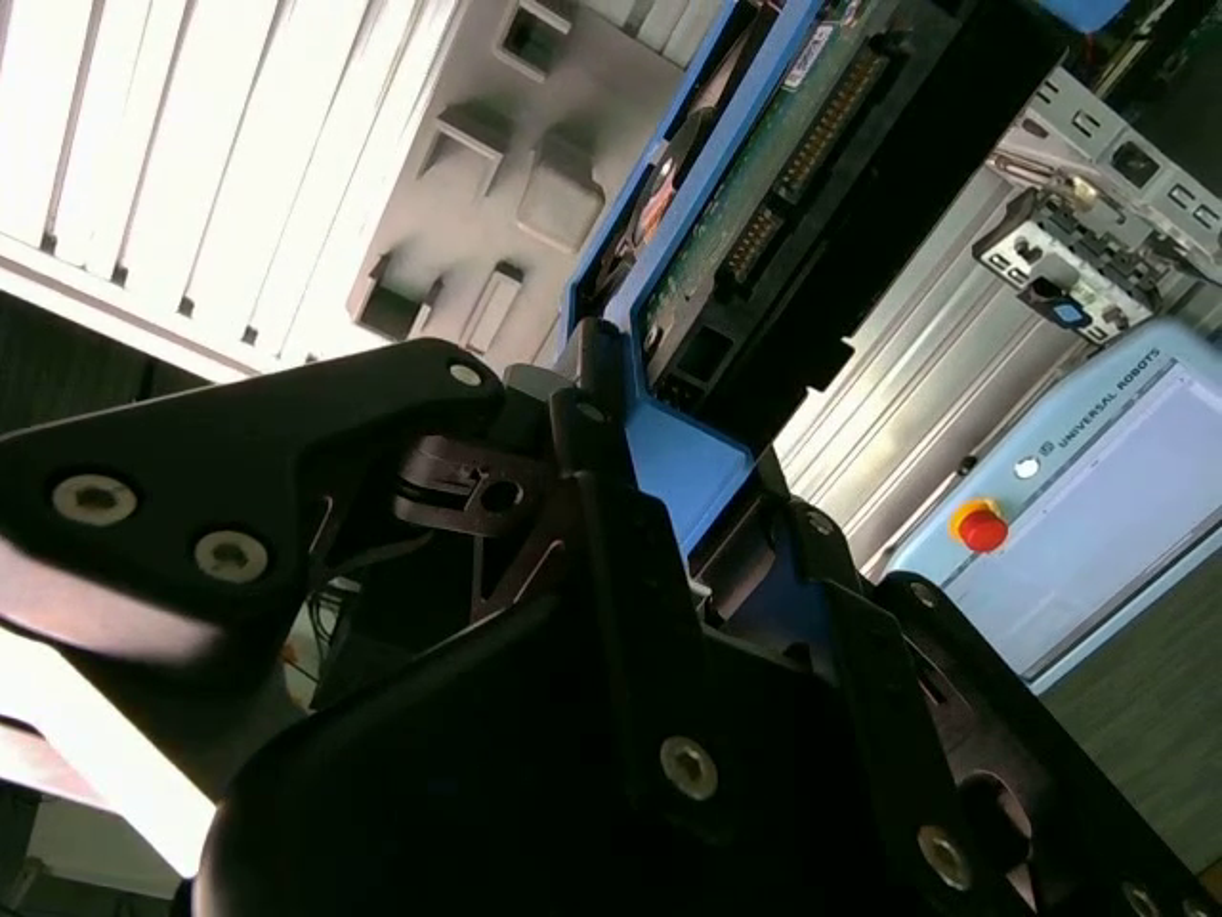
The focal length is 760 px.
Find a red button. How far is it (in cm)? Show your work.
Pixel: (982, 530)
Opposite edges: (968, 515), (1000, 548)
Size in pixels = √((1000 - 968)² + (548 - 515)²) = 46 px
True size ≈ 3.1 cm
Distance from the camera = focal length × true size / size in pixels = 760 × 3.1 / 46 = 51.2 cm
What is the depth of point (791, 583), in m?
0.11
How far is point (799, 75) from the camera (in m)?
0.13
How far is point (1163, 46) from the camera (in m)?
0.39
